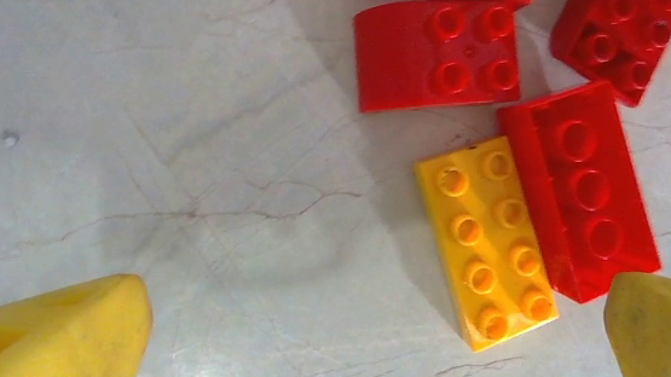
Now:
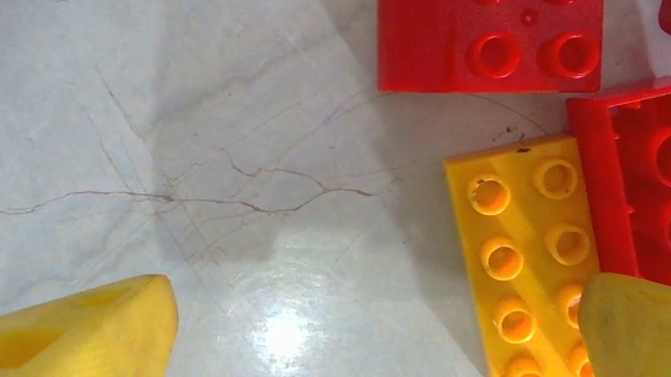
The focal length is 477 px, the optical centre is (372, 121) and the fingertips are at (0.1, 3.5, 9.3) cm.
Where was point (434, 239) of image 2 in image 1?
[411, 226]
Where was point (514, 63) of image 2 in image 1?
[462, 83]
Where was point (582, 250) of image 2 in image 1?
[521, 216]
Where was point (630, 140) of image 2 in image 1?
[544, 132]
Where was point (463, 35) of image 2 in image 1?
[425, 65]
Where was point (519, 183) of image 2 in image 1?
[472, 171]
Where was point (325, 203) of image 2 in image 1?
[324, 206]
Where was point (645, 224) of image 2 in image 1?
[559, 190]
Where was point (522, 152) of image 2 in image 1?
[472, 149]
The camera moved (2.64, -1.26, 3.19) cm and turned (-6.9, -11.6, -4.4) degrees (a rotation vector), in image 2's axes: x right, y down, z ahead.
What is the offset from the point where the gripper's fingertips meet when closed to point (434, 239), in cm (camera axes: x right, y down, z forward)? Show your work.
Same point in image 1: (411, 226)
Lens distortion: small
Corrected for the turn = (411, 226) rotated by (6.9, 11.6, 4.4) degrees = (503, 176)
Disparity in x = 503 - 434 = 69 px
Pixels from centre = 503 - 372 = 131 px
Depth = (focal length * move right - pixels from centre * move ahead) / disparity = (477 * 2.64 - 131 * 3.19) / 69 = (1259.28 - 417.89) / 69 = 841.39 / 69 = 12.2 cm
Right of the camera = (x - centre x) * depth / focal length = (434 - 372) * 12.2 / 477 = 1.6 cm
Down from the camera = (y - centre y) * depth / focal length = (239 - 121) * 12.2 / 477 = 3.0 cm
Offset = (right, down, depth) - fingertips = (1.6, 3.0, 12.2) - (0.1, 3.5, 9.3) = (1.5, -0.5, 2.9) cm
Between the fingers? no
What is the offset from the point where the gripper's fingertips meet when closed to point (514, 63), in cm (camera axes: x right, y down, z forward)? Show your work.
Same point in image 1: (462, 83)
Lens distortion: small
Corrected for the turn = (462, 83) rotated by (6.9, 11.6, 4.4) degrees = (575, 31)
Disparity in x = 575 - 514 = 61 px
Pixels from centre = 575 - 372 = 203 px
Depth = (focal length * move right - pixels from centre * move ahead) / disparity = (477 * 2.64 - 203 * 3.19) / 61 = (1259.28 - 647.57) / 61 = 611.71 / 61 = 10.0 cm
Right of the camera = (x - centre x) * depth / focal length = (514 - 372) * 10.0 / 477 = 3.0 cm
Down from the camera = (y - centre y) * depth / focal length = (63 - 121) * 10.0 / 477 = -1.2 cm
Offset = (right, down, depth) - fingertips = (3.0, -1.2, 10.0) - (0.1, 3.5, 9.3) = (2.9, -4.7, 0.7) cm
Between the fingers? no
